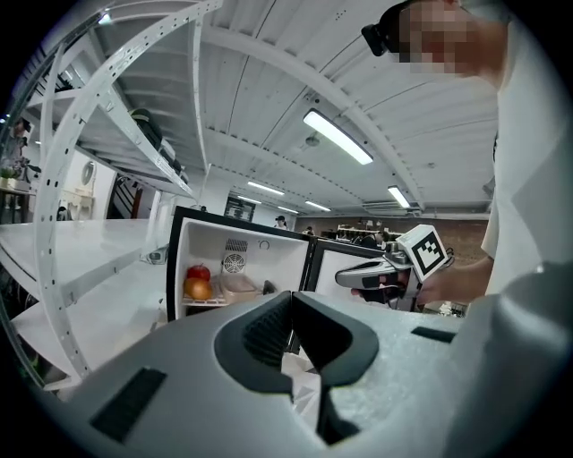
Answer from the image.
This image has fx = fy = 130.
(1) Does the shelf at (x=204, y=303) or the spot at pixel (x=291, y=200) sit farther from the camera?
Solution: spot at pixel (x=291, y=200)
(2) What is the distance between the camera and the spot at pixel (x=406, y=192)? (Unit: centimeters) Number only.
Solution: 282
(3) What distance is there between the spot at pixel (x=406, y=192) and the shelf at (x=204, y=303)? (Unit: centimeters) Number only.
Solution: 431
